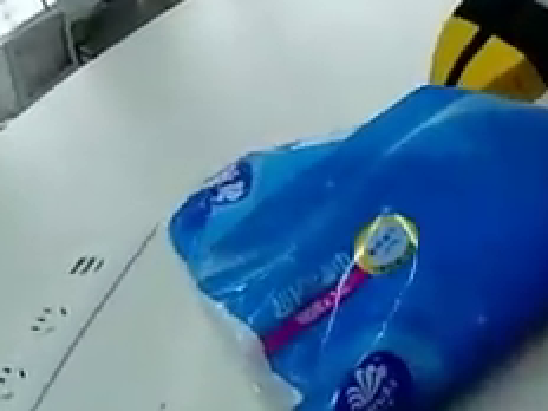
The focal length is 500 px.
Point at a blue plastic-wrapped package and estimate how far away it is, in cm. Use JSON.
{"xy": [405, 258], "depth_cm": 13.5}
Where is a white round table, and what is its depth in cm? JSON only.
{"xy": [62, 223], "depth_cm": 33.7}
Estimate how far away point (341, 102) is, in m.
0.341
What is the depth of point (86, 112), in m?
0.573
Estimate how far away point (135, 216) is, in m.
0.305
